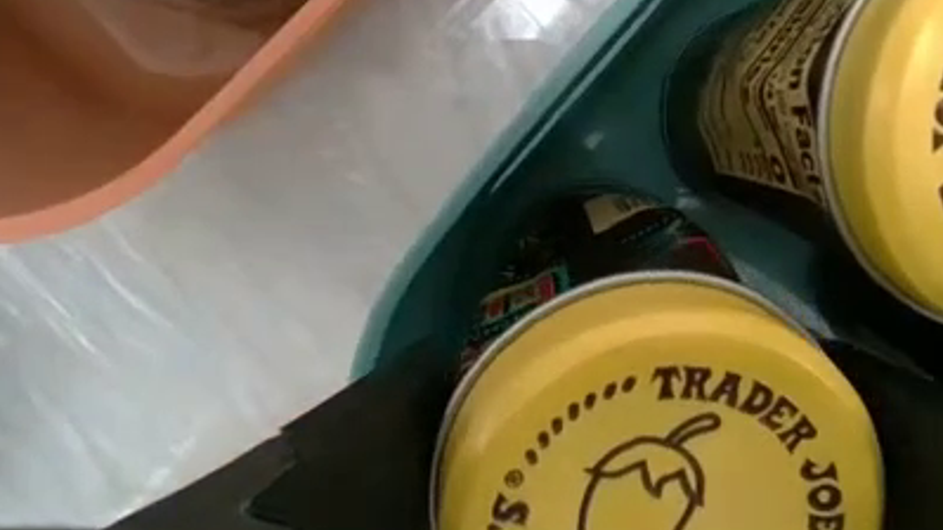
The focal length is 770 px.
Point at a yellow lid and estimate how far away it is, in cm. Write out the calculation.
Position in the image: (658, 514)
Edge pixels: (440, 467), (880, 467)
Apparent size = 880 - 440 = 440 px
Actual size ≈ 4.5 cm
Distance = focal length · actual size / apparent size = 770 · 4.5 / 440 = 7.9 cm
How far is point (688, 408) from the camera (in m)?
0.08
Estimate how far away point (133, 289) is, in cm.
18.3
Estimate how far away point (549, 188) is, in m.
0.18
